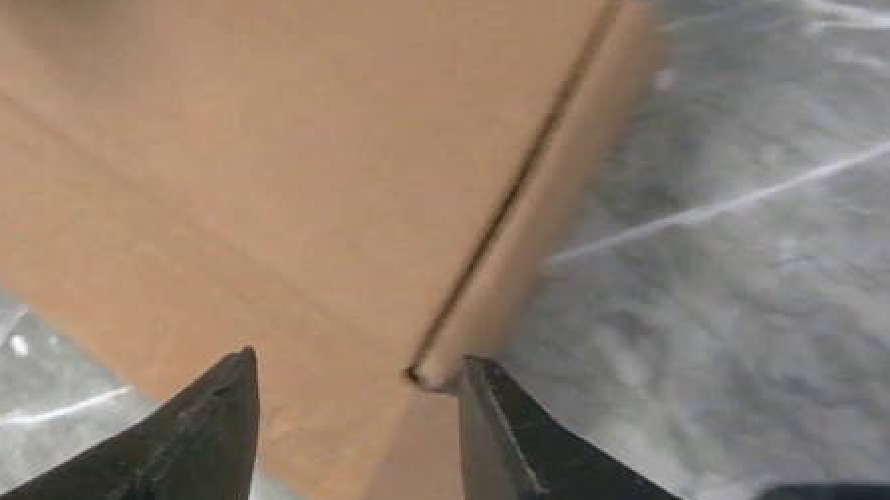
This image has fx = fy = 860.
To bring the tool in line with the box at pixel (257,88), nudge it left.
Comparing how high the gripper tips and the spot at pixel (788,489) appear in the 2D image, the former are higher.
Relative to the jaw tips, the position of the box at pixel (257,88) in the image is higher.
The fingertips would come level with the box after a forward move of 7cm.
